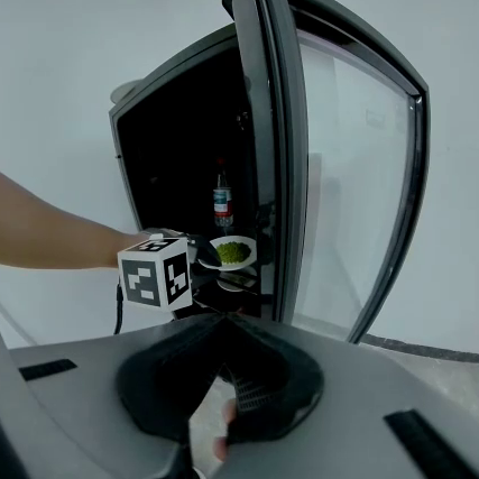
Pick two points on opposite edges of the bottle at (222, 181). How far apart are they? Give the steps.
Physical size ~ 21.6 cm
Edges: (221, 158), (224, 225)
Size in the image = sqrt((224 - 221)**2 + (225 - 158)**2) = 67 px
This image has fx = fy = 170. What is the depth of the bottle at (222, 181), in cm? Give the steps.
Depth = focal length * physical size / size in the image = 170 * 21.6 / 67 = 54.8 cm
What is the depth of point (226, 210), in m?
0.54
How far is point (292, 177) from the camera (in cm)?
11.0
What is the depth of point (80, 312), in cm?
49.7
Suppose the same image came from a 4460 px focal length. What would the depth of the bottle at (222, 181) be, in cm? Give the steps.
Depth = focal length * physical size / size in the image = 4460 * 21.6 / 67 = 1437.9 cm
